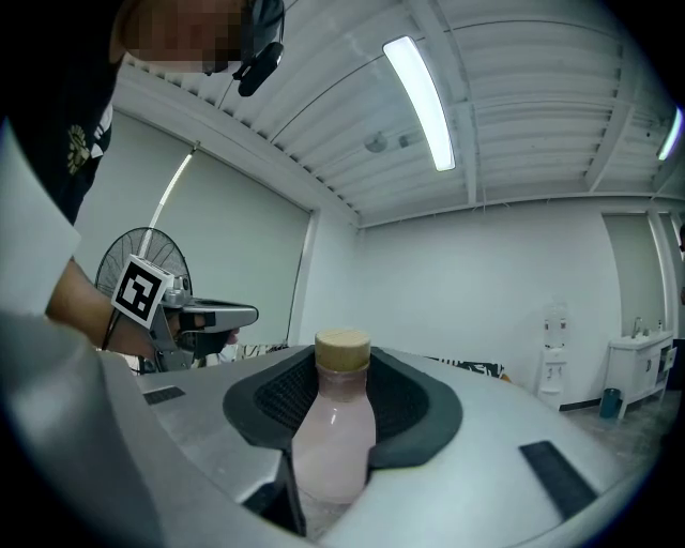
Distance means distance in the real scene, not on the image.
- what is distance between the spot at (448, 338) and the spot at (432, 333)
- 0.22 m.
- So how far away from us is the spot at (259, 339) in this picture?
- 1.79 m.
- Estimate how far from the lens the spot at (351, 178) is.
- 2.10 m.
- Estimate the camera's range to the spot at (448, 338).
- 1.79 m.
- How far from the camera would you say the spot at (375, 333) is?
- 2.46 m.
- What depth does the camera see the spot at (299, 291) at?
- 2.19 m.
